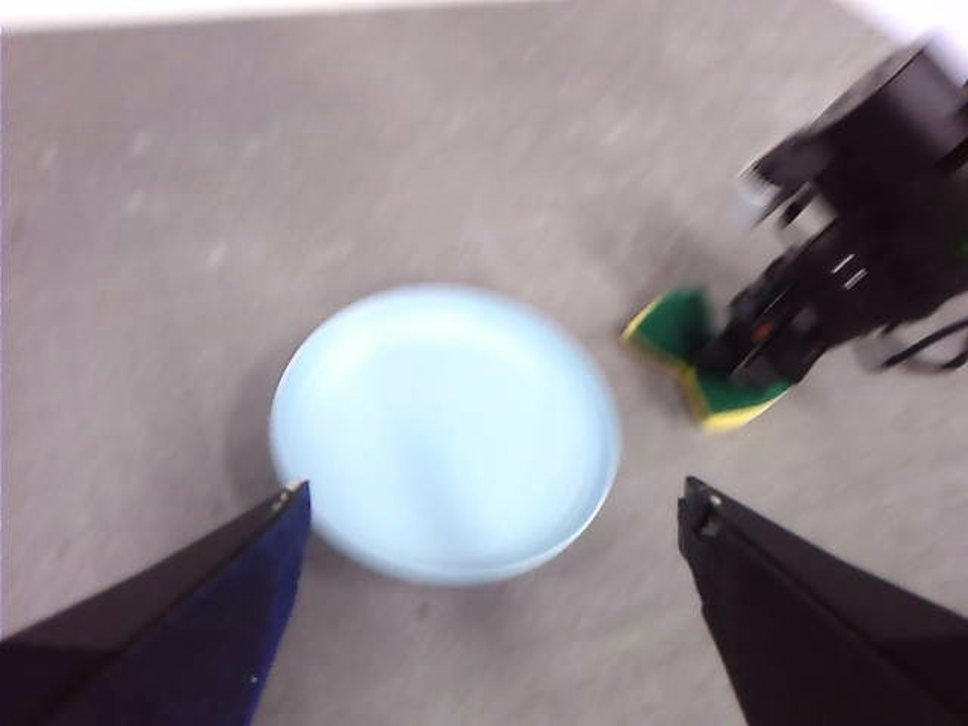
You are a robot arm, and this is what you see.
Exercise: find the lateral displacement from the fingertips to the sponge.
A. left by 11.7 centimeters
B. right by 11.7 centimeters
B

